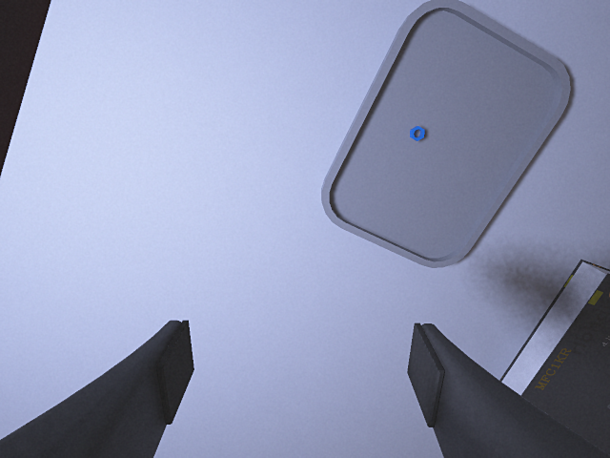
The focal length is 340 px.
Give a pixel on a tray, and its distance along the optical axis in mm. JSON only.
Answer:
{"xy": [465, 143], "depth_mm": 267}

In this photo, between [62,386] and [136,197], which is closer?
[136,197]

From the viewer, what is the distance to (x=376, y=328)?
32.5 cm

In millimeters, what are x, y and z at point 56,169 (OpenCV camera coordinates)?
(-199, -48, 275)

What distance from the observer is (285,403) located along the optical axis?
353 mm

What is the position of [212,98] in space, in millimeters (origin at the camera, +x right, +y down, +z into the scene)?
(-70, -98, 259)

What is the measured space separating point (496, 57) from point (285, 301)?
25.5 cm

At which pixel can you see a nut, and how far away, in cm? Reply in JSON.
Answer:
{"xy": [420, 135], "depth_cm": 26.2}

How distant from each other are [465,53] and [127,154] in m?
0.265

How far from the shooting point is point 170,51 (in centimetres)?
24.8

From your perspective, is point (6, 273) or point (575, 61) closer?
point (575, 61)

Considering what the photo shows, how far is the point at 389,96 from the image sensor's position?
0.256 meters

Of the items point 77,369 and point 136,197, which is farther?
point 77,369

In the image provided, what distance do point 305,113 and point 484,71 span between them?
0.134 meters

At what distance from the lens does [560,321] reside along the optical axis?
0.304 m

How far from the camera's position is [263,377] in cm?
34.3

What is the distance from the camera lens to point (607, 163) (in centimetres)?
27.6

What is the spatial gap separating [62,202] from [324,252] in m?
0.222

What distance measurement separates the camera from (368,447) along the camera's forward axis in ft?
1.225
